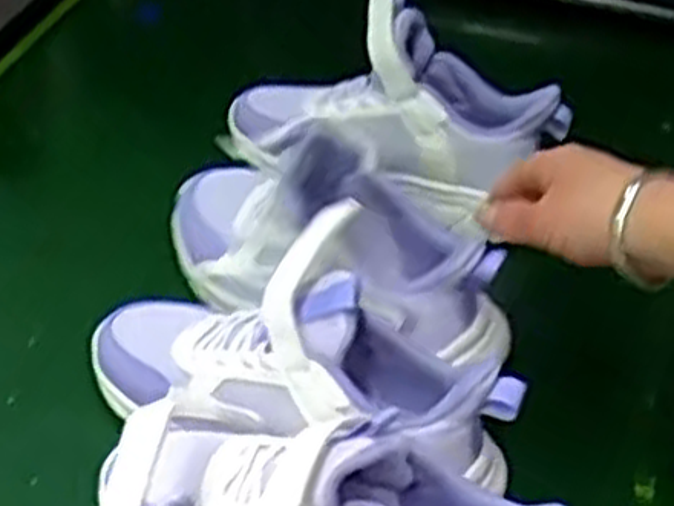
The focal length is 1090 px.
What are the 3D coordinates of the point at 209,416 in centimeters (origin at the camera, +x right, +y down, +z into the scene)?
(-6.7, 8.5, 57.3)

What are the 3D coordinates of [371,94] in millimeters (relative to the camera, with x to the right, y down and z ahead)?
(23, -107, 736)

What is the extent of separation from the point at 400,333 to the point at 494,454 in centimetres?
8.0

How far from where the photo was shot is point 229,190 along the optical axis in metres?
0.68

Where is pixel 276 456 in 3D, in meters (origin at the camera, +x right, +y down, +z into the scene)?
(-0.029, 0.097, 0.521)

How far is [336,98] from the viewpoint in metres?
0.76

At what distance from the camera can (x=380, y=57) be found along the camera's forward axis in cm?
71.3

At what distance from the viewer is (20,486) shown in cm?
57.9

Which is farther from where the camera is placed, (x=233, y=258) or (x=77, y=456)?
(x=233, y=258)

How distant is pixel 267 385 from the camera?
1.793 ft

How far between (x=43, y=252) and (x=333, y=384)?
0.28 metres

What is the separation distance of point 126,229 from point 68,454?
19.0 cm

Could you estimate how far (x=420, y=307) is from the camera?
0.58 m

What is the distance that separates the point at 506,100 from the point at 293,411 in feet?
0.99

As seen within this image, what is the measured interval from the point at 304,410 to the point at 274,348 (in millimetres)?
34

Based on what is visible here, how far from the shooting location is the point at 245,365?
555 mm

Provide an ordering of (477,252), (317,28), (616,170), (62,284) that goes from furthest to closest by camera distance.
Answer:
(317,28), (62,284), (477,252), (616,170)

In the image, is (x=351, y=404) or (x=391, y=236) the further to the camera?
(x=391, y=236)

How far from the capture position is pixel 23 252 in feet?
2.35

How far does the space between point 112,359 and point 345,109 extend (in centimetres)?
24.3

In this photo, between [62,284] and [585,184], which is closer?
[585,184]

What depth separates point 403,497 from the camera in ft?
1.71

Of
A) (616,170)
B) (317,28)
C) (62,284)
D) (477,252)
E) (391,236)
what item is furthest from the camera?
(317,28)
